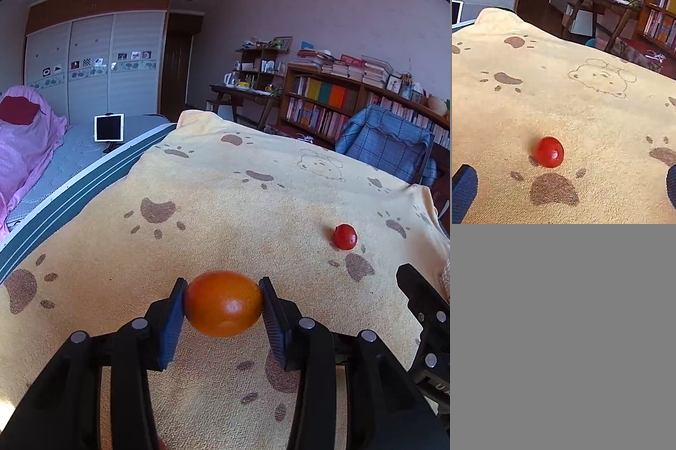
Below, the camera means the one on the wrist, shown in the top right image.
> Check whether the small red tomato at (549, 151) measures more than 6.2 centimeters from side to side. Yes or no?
no
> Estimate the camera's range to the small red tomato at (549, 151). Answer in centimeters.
roughly 21.9 centimeters
